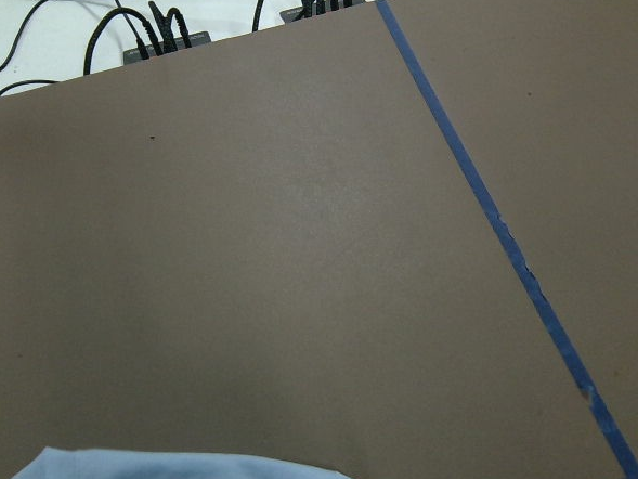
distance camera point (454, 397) About 30.1 centimetres
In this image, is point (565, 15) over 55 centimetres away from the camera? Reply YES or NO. NO
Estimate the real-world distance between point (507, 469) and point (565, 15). About 37.2 centimetres
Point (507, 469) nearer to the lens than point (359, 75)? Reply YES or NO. YES
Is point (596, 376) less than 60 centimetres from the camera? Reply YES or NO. YES
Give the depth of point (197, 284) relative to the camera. About 33.1 centimetres
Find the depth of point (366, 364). About 30.9 centimetres
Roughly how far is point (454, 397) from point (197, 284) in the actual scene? About 17.7 centimetres
